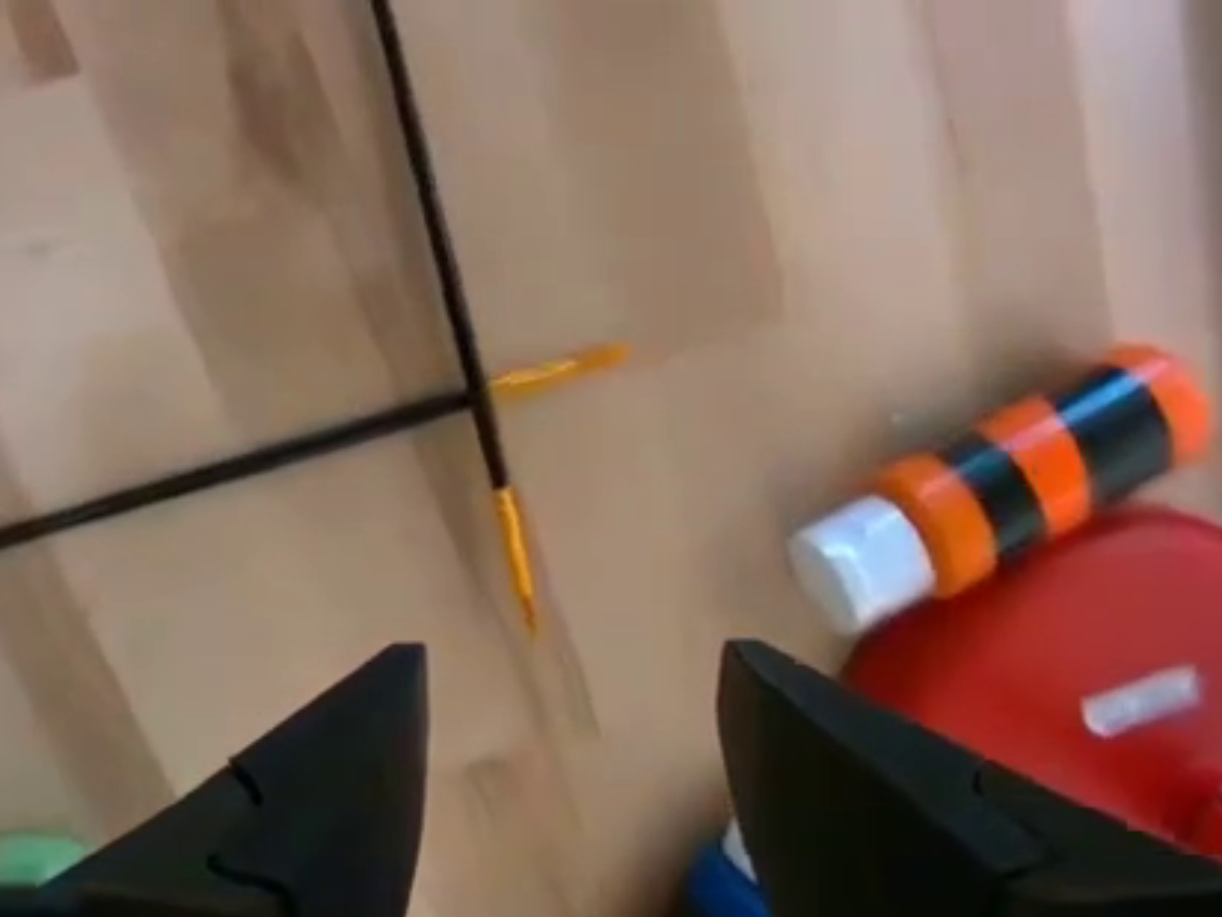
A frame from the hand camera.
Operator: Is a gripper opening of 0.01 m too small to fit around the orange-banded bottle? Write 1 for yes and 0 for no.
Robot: 1
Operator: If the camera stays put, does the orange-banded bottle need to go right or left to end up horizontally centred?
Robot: Left
